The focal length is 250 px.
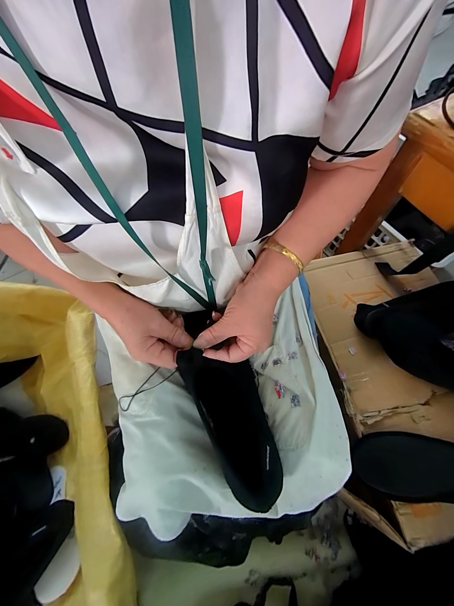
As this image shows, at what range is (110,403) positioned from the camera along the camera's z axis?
750 millimetres

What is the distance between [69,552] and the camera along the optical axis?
0.505 m

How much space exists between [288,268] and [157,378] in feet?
0.758

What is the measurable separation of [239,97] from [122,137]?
8.5cm

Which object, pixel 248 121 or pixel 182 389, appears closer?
pixel 248 121

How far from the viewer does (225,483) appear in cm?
31.2

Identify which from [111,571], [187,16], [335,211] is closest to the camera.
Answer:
[187,16]

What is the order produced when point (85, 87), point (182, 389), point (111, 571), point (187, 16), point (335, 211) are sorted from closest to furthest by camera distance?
point (187, 16) < point (85, 87) < point (335, 211) < point (182, 389) < point (111, 571)

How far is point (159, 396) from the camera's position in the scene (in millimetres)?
342

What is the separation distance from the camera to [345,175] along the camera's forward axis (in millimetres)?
280

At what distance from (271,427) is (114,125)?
1.166 ft

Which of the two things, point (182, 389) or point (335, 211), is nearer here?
point (335, 211)

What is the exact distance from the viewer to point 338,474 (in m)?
0.303

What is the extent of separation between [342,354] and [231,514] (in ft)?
1.169

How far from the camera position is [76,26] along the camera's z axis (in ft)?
0.375

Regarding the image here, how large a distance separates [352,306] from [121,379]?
48.5 cm

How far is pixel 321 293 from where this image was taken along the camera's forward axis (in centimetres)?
57.6

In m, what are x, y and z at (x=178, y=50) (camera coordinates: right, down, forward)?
(-0.023, -0.122, 0.120)

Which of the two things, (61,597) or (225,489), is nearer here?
(225,489)

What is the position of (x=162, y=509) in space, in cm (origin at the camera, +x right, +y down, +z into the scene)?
(-7.8, 24.9, 29.9)

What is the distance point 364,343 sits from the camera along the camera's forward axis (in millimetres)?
521

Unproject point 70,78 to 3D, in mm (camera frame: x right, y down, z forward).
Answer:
(-83, -119, 132)

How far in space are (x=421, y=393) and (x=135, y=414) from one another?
0.506 m
